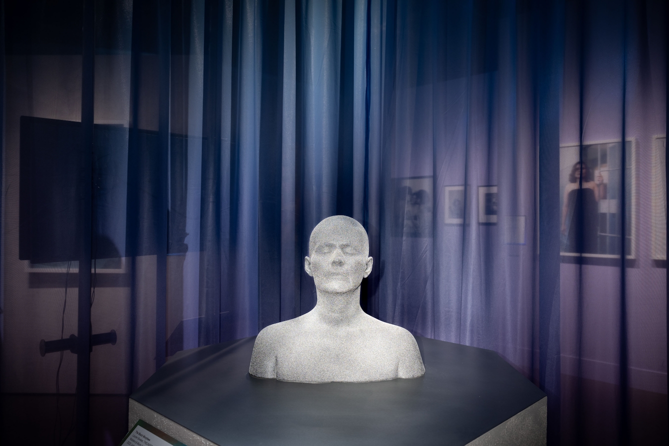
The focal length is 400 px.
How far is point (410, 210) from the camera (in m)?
1.873
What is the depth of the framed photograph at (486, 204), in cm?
171.6
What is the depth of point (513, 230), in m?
1.667
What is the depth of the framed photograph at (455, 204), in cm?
178.4
